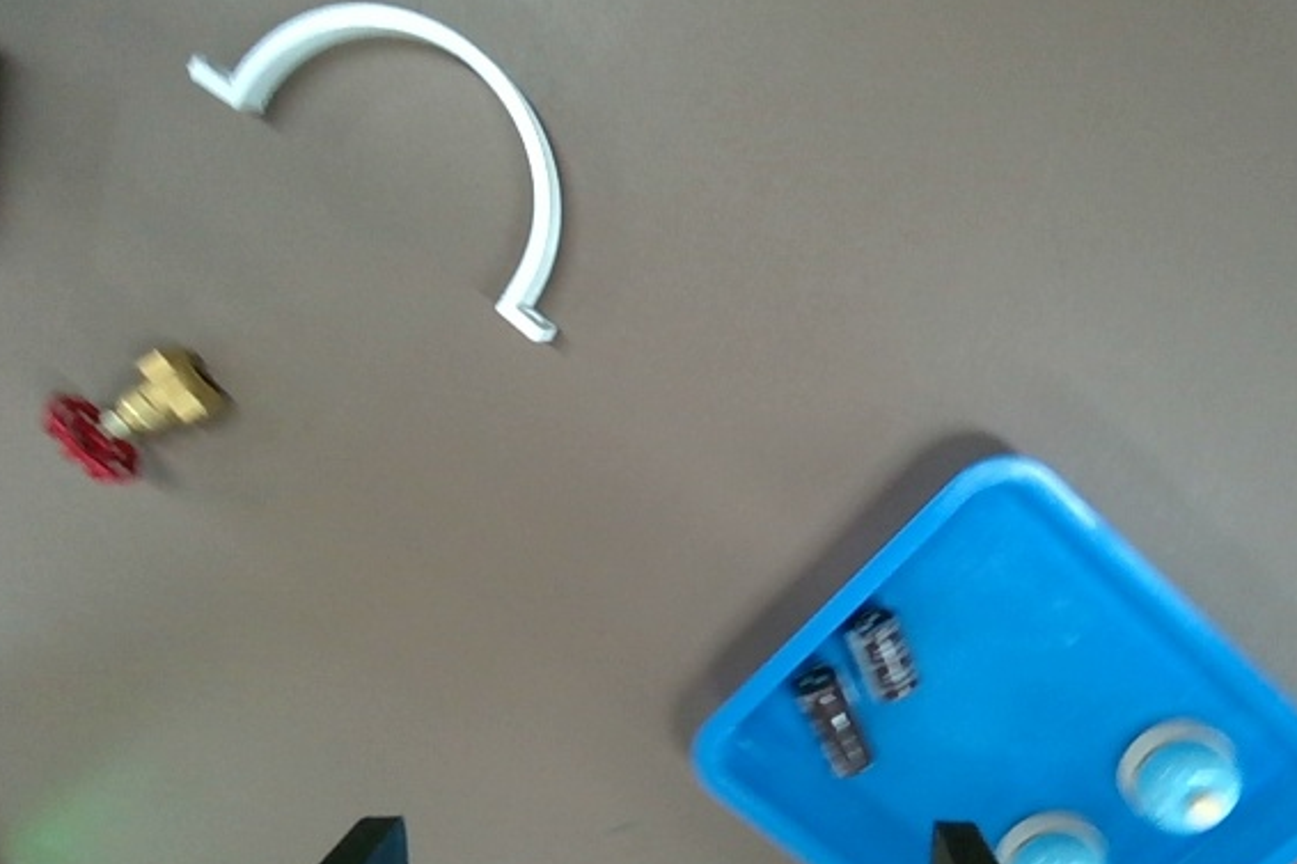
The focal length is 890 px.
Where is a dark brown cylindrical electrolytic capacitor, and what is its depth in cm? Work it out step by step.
Position in the image: (826, 707)
Opposite edges: (808, 670), (858, 770)
Apparent span = √((858 − 808)² + (770 − 670)²) = 112 px
Actual span ≈ 6.6 cm
Distance from the camera = focal length × actual span ÷ apparent span = 890 × 6.6 ÷ 112 = 52.4 cm
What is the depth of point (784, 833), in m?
0.529
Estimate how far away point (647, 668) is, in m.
0.529
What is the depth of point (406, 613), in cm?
51.9
